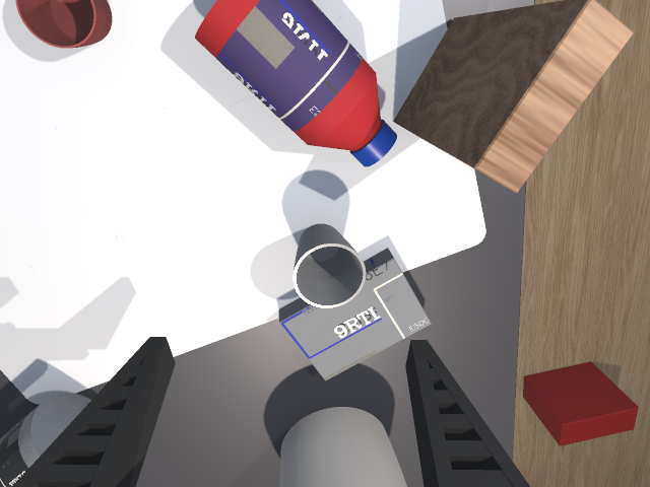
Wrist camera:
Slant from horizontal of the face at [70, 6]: 0 deg
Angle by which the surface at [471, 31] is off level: 90 deg
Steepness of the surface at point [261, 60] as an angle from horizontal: 24 deg
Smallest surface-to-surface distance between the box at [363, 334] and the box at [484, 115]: 9.0 centimeters
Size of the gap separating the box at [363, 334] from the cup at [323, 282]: 1.3 centimeters
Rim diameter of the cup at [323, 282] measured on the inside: 4.6 centimeters
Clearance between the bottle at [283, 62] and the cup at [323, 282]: 5.2 centimeters
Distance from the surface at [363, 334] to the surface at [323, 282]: 6.8 centimeters
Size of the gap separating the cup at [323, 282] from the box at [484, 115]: 8.3 centimeters
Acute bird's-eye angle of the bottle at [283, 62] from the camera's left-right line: 45 deg
